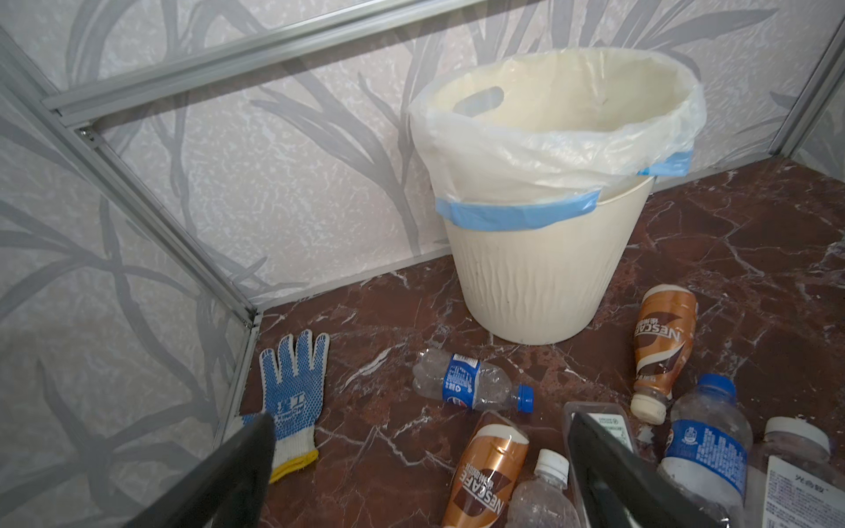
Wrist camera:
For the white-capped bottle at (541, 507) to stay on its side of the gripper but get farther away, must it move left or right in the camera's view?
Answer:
right
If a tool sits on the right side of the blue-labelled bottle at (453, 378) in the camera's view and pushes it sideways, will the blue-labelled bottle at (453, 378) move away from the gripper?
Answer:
no
